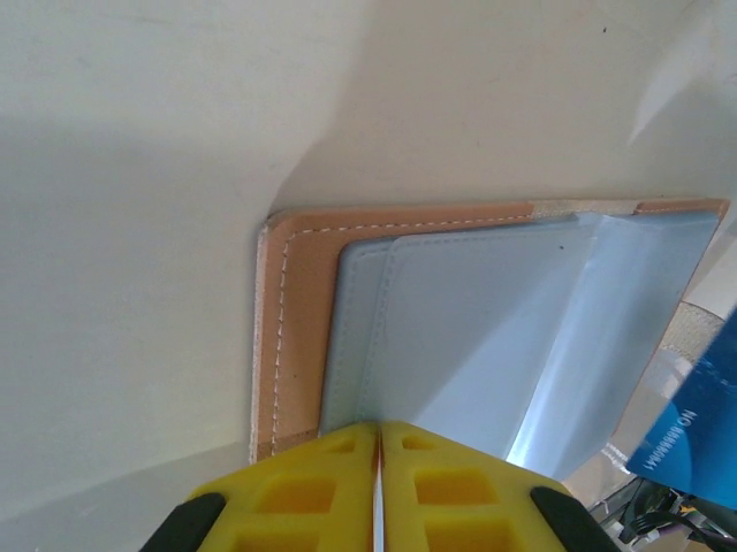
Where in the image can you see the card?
(691, 427)

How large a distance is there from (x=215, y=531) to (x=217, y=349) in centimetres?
2.6

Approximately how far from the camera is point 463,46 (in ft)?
0.237

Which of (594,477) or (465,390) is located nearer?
(465,390)

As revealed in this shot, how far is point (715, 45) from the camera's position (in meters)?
0.113

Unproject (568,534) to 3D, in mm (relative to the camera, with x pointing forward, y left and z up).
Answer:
(54, -24, -31)

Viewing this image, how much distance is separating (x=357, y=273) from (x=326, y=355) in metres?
0.017

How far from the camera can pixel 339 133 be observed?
67 mm

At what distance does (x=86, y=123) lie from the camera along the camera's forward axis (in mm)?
50

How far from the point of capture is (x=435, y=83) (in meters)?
0.072

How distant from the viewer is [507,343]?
111mm

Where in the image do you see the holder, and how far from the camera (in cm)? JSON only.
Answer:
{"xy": [461, 323], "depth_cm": 9.6}

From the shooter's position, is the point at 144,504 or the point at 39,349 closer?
the point at 39,349

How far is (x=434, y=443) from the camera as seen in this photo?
79 mm

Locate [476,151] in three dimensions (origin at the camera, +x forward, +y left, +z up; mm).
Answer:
(84, -20, 23)

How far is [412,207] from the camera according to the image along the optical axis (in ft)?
0.260

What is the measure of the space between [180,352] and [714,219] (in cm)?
17.4

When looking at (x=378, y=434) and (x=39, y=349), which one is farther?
(x=378, y=434)

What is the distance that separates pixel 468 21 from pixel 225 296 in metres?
0.057
